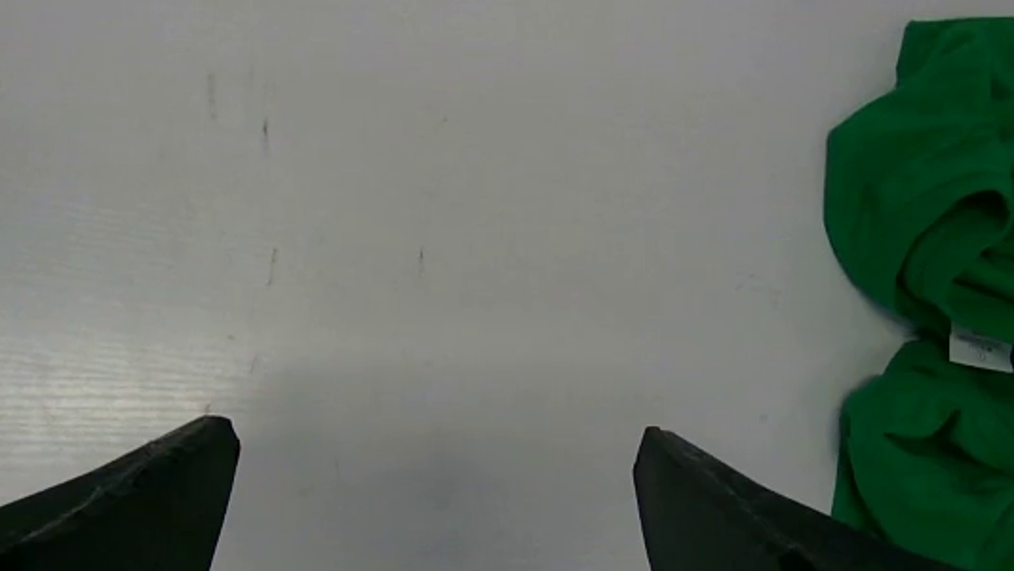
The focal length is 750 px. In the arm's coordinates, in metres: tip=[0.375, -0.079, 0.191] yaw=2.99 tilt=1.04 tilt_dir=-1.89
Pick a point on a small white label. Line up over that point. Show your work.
Small white label: pixel (980, 349)
Spot straight below the gripper: (337, 446)
Gap right in the image: about 0.305 m
Gap up in the image: about 0.049 m
Image right, in the arm's axes = (cos(yaw), sin(yaw)) = (cos(2.99), sin(2.99)) = (-0.989, 0.151)
Image up, in the arm's axes = (-sin(yaw), cos(yaw)) = (-0.151, -0.989)
Move = gap right * image right + gap up * image up = 0.305 * (-0.989, 0.151) + 0.049 * (-0.151, -0.989) = (-0.309, -0.002) m
Target = tip + move = (0.375, -0.079) + (-0.309, -0.002) = (0.066, -0.081) m
Distance to move = sqrt((-0.309)^2 + (-0.002)^2) = 0.309 m
Lined up to begin with (within 0.02 m)? 0.309 >= 0.02, so no
